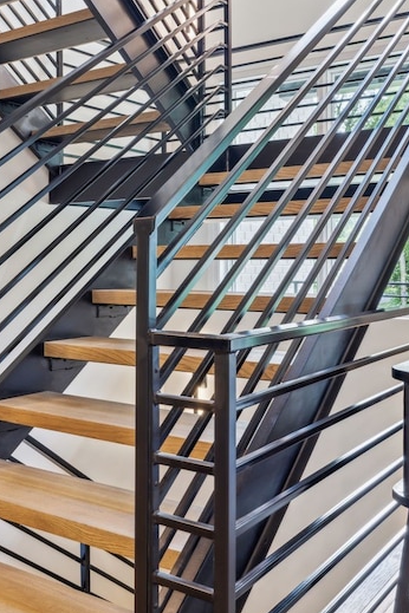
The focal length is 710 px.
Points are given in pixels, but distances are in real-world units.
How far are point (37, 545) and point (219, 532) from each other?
118 inches

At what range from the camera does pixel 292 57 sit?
1.74 metres

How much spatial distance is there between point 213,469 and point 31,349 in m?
1.35

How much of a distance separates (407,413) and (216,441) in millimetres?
613

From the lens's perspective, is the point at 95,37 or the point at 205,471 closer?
the point at 205,471

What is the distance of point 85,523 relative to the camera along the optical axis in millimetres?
1763

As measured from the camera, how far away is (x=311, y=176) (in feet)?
10.4

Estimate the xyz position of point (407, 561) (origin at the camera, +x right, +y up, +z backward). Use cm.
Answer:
(48, -61, -181)

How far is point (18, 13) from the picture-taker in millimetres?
3682

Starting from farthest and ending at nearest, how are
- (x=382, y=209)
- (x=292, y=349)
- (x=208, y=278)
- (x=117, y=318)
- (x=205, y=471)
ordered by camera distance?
1. (x=208, y=278)
2. (x=117, y=318)
3. (x=382, y=209)
4. (x=292, y=349)
5. (x=205, y=471)

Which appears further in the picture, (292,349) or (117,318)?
(117,318)

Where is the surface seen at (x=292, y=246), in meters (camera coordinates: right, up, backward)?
(0.37, 0.26, -3.02)

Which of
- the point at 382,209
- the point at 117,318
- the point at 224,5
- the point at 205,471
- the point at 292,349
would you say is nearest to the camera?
the point at 205,471

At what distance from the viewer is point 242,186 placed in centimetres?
349

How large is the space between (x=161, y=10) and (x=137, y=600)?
2.44m

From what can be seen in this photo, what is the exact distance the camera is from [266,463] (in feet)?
5.83

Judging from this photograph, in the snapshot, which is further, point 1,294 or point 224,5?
point 224,5

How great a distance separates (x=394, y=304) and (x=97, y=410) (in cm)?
297

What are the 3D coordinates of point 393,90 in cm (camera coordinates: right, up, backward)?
(118, 137, -451)

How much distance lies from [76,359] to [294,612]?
317cm

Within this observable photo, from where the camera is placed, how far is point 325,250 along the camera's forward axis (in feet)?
6.35

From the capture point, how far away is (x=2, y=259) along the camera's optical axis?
236 centimetres

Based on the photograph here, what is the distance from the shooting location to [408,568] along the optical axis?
1.81m
